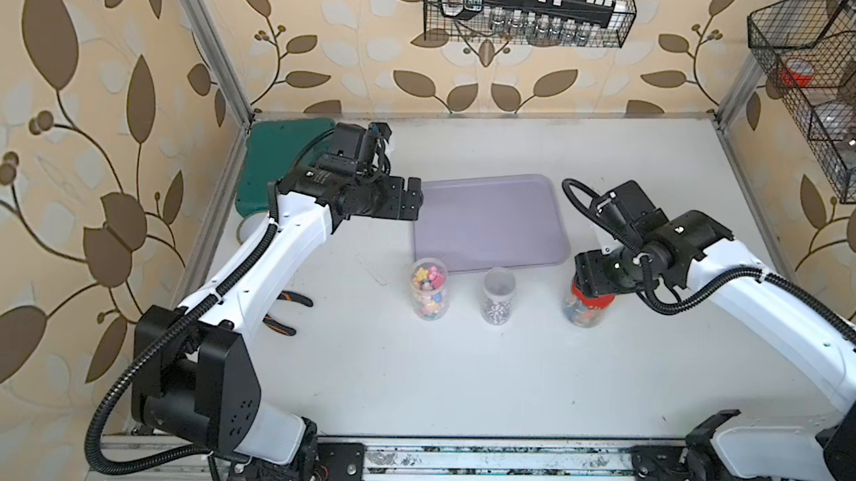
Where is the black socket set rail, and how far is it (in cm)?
(522, 6), 87.3 cm
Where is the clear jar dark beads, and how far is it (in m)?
(498, 287), 0.865 m
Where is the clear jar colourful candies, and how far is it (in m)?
(429, 276), 0.866 m
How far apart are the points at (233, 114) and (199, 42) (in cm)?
21.2
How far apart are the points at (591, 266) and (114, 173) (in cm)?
76.0
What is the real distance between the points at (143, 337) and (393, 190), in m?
0.388
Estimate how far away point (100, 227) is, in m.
0.779
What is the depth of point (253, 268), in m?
0.487
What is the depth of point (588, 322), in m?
0.886
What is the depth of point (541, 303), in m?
0.919
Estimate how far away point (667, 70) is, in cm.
116.1
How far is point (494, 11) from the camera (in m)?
0.898
